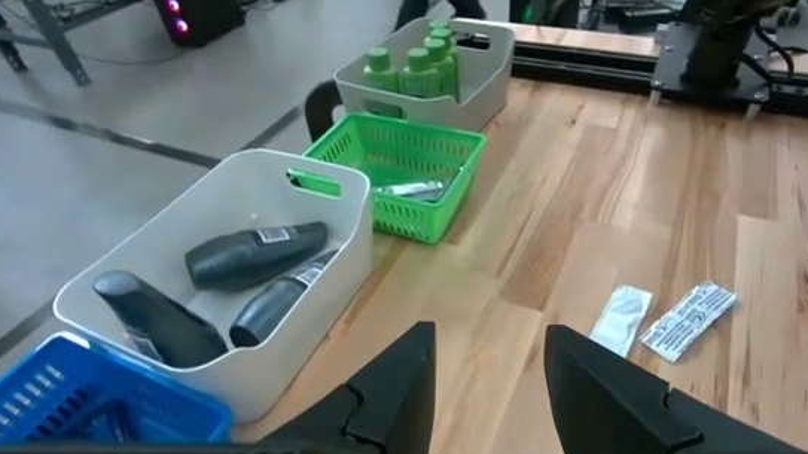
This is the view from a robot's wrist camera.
Of the left or right border of the picture, which does the blue tray @ 73,381 sit away from?
A. right
B. left
A. right
If the blue tray @ 73,381 slid sideways at a constant speed, which way, left or right, would get it out of the photo sooner?
A. left
B. right
A. left
